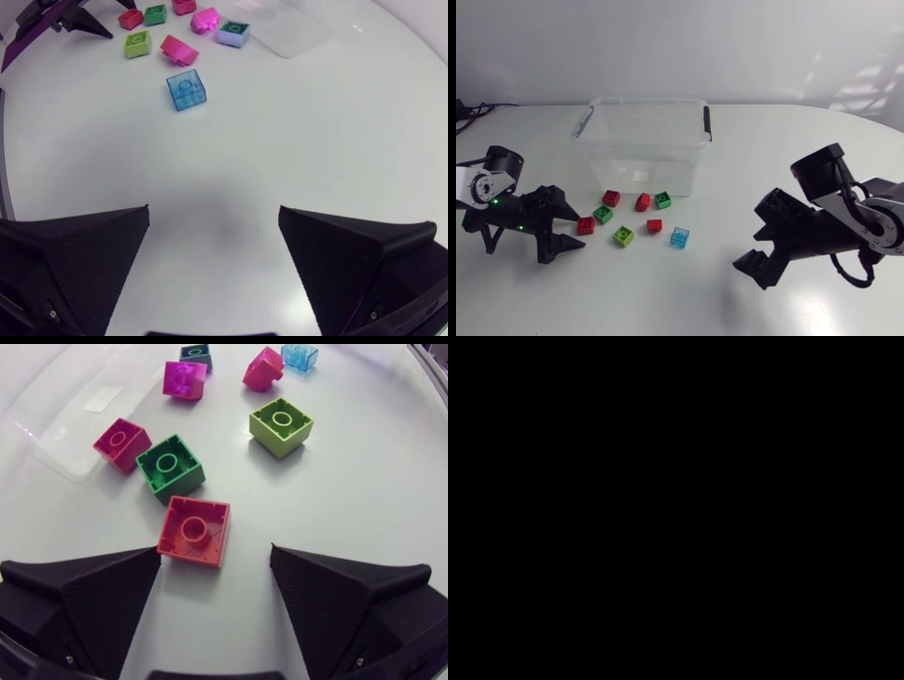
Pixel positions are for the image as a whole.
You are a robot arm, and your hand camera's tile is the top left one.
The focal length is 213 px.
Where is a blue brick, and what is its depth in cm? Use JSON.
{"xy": [185, 91], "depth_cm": 19.7}
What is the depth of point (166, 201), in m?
0.18
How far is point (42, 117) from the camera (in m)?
0.23
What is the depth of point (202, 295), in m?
0.14
